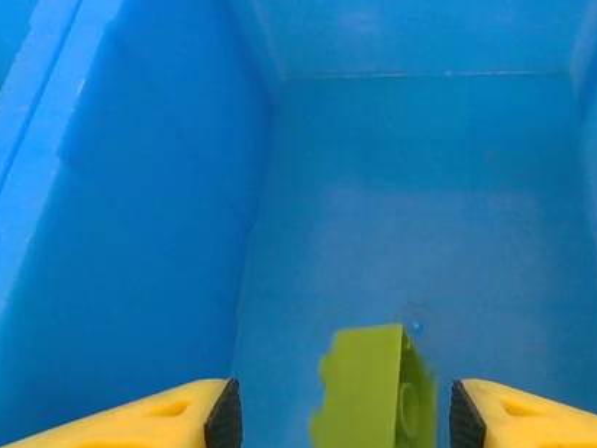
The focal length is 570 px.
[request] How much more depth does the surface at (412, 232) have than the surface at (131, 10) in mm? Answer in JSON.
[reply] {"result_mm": 74}
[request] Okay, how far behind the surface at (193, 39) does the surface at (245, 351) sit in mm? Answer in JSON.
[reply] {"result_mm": 35}
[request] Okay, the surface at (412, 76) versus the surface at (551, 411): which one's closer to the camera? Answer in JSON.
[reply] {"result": "surface at (551, 411)"}
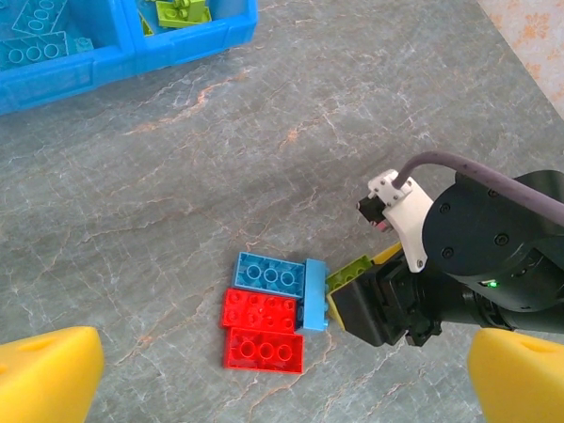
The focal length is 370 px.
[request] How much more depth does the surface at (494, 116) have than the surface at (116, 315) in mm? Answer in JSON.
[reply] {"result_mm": 306}
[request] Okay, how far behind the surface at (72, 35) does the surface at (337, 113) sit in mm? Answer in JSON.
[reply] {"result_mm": 97}
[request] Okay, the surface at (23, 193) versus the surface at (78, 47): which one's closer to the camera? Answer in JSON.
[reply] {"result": "surface at (23, 193)"}
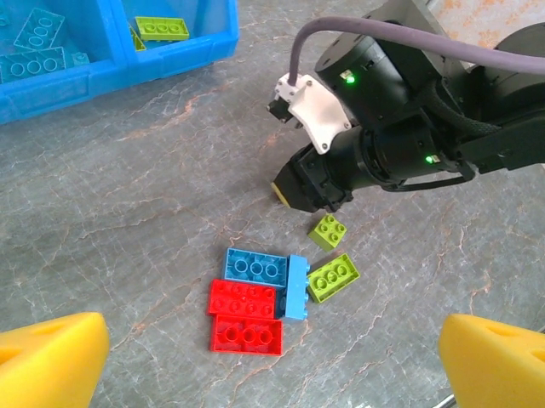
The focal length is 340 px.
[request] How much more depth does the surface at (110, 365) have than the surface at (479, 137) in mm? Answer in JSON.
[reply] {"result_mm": 78}
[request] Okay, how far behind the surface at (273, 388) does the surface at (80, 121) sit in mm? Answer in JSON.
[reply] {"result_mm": 49}
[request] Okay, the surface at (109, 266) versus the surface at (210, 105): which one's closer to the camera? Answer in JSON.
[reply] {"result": "surface at (109, 266)"}
